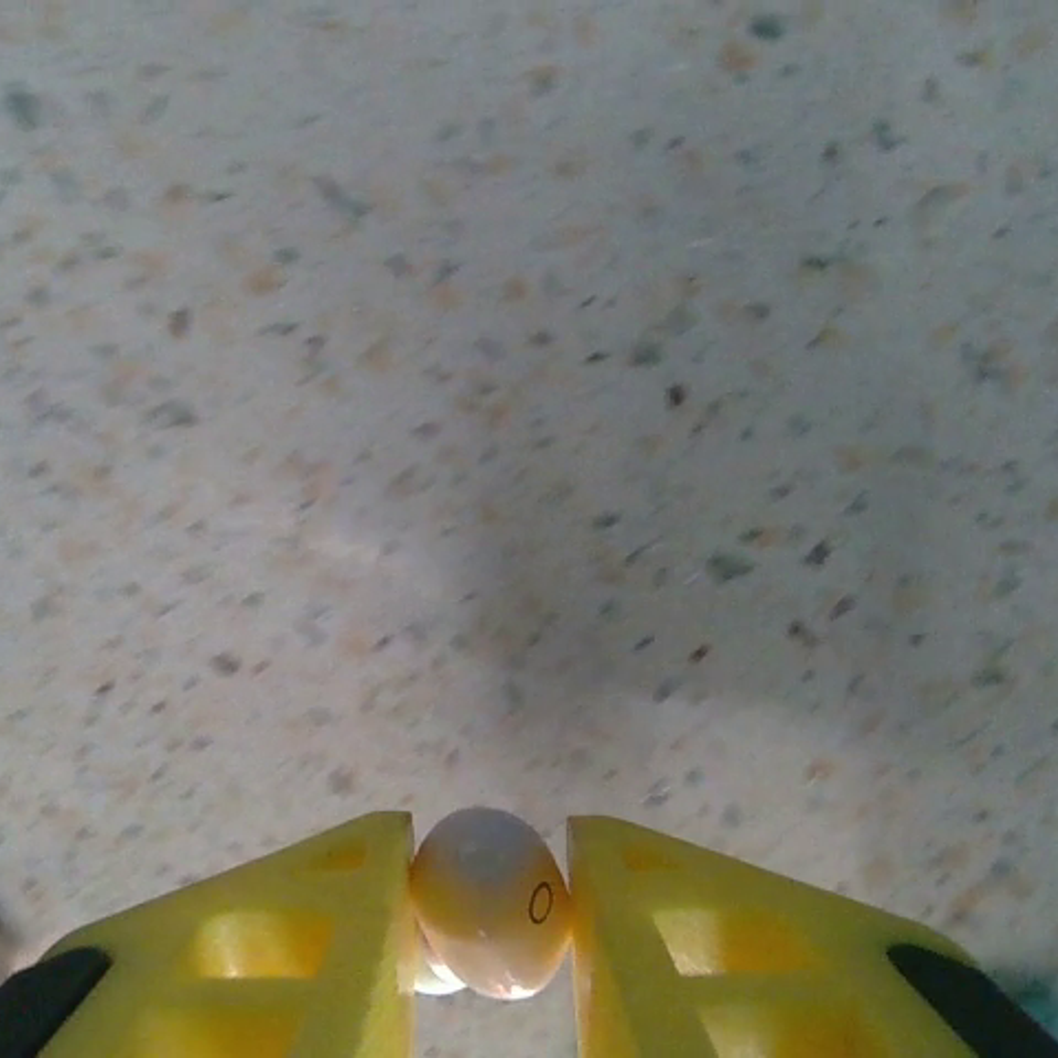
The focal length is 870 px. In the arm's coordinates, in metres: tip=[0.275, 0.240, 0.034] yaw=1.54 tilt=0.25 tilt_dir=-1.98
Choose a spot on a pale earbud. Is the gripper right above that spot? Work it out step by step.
Pale earbud: at (481, 893)
Where the gripper would land: (492, 858)
Offset right in the image ≈ 0.001 m
Offset up in the image ≈ 0.002 m
Image right, in the arm's axes = (cos(yaw), sin(yaw)) = (cos(1.54), sin(1.54)) = (0.031, 1.000)
Image up, in the arm's axes = (-sin(yaw), cos(yaw)) = (-1.000, 0.031)
Move = offset right · image right + offset up · image up = 0.001 · (0.031, 1.000) + 0.002 · (-1.000, 0.031) = (-0.002, 0.001) m
Target = tip + move = (0.275, 0.240) + (-0.002, 0.001) = (0.273, 0.241) m
Distance to move = √((-0.002)² + 0.001²) = 0.002 m
Lined up (within 0.02 m)? 0.002 < 0.02, so yes
